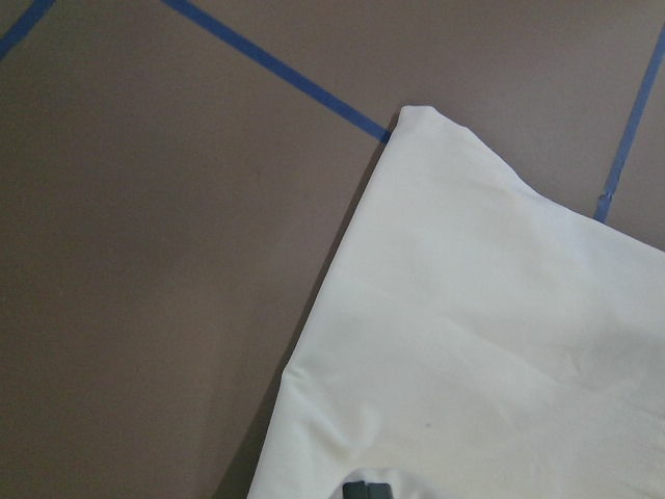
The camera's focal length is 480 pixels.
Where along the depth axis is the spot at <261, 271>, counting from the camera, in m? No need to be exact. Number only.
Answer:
0.30
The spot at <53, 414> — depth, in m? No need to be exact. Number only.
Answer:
0.26
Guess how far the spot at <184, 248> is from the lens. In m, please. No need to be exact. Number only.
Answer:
0.29
